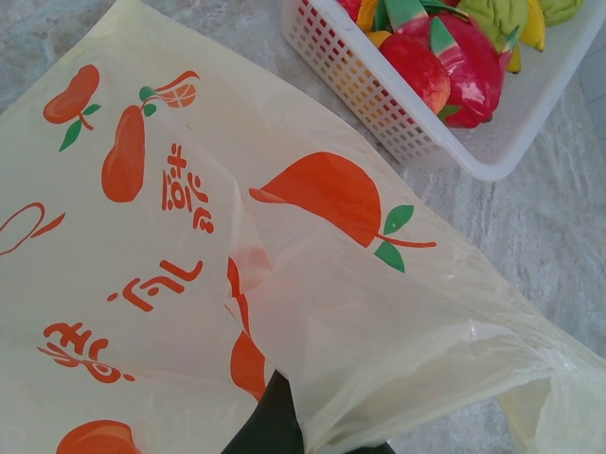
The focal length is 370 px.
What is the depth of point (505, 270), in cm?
42.3
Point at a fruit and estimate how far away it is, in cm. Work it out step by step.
Pixel: (125, 161)
Edges: (120, 202), (126, 108)
Size in the image = sqrt((126 - 120)**2 + (202 - 108)**2) = 94 px
True size ~ 5.8 cm
Depth = focal length * true size / size in the image = 370 * 5.8 / 94 = 22.8 cm
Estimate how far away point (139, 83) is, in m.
0.229
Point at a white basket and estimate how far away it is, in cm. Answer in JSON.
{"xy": [318, 27], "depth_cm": 28.5}
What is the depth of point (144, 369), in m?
0.214
